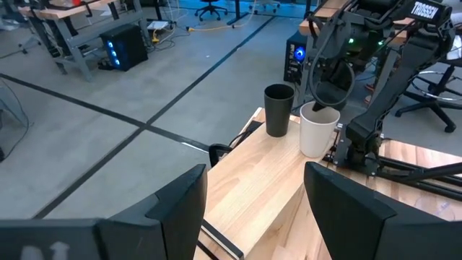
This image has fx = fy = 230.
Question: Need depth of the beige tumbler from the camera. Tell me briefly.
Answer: The beige tumbler sits about 55.8 centimeters away.

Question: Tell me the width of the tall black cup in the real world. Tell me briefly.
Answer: Somewhere near 6.2 centimeters.

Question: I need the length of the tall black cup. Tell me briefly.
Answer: I'd guess 14.4 centimeters.

